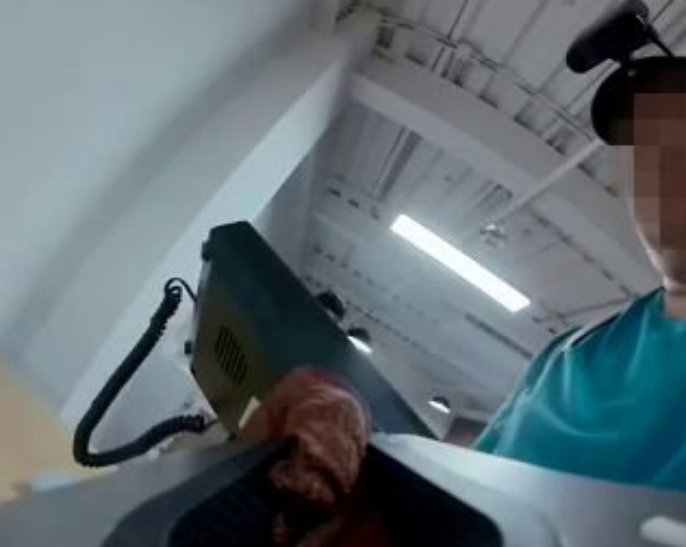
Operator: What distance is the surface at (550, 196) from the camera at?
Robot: 1.60 metres
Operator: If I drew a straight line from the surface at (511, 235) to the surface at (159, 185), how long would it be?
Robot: 2.44 metres
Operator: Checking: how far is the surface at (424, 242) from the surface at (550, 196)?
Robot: 0.85 metres
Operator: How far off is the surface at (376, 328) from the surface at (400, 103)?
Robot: 3.59 metres
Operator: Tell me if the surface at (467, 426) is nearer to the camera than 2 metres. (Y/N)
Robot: N
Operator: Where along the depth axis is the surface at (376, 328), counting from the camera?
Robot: 4.77 metres
